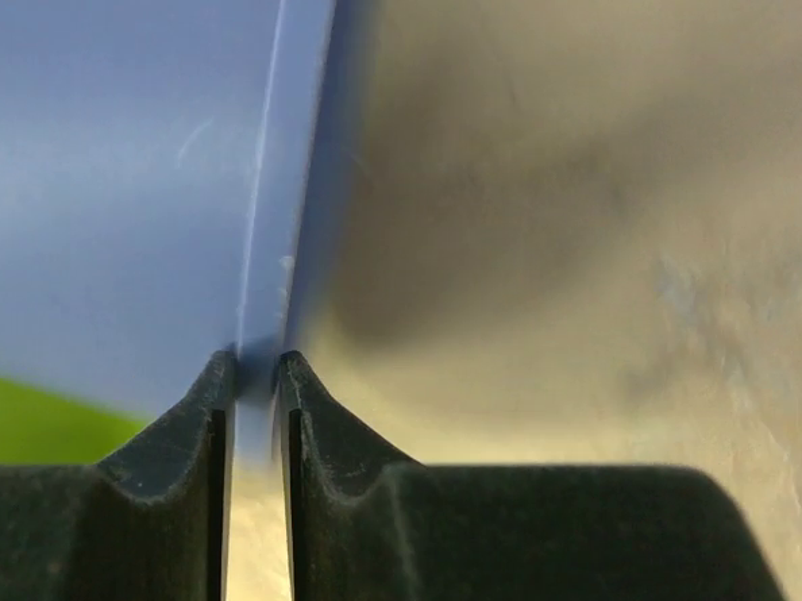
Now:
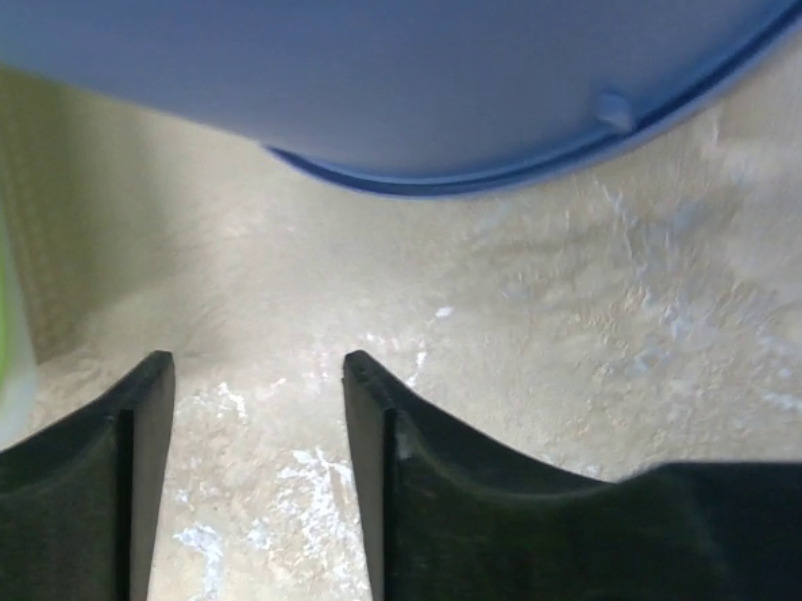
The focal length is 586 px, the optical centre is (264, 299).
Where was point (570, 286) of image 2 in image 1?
hidden
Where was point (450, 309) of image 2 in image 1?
hidden
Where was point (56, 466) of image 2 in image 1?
on the gripper
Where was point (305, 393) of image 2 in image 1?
hidden
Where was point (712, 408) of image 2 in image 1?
out of view
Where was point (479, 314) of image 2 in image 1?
hidden
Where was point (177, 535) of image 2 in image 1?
out of view
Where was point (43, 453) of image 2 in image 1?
on the gripper
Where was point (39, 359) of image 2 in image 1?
hidden
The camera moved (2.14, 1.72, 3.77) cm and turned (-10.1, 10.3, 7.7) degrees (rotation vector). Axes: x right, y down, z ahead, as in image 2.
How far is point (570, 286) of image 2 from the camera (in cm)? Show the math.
In image 1: hidden, so can't triangulate
Depth ≈ 17.9 cm
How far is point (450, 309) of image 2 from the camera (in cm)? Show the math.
In image 1: hidden, so can't triangulate
Depth ≈ 20.2 cm
